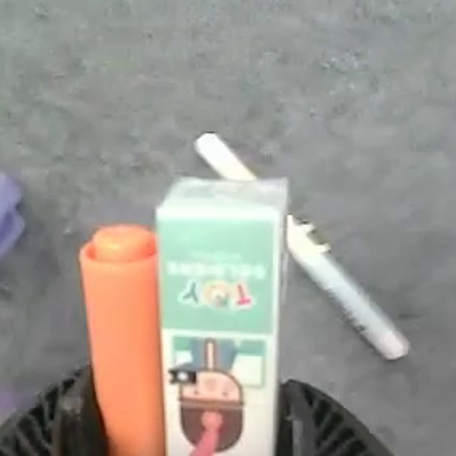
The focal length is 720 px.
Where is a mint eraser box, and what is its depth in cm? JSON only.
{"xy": [220, 227], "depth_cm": 10.1}
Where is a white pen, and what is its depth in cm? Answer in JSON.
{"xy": [309, 248], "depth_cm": 34.9}
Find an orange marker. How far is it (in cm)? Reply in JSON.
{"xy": [121, 256], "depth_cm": 10.9}
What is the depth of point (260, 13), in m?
0.38
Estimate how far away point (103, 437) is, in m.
0.12
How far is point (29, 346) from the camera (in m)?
0.32
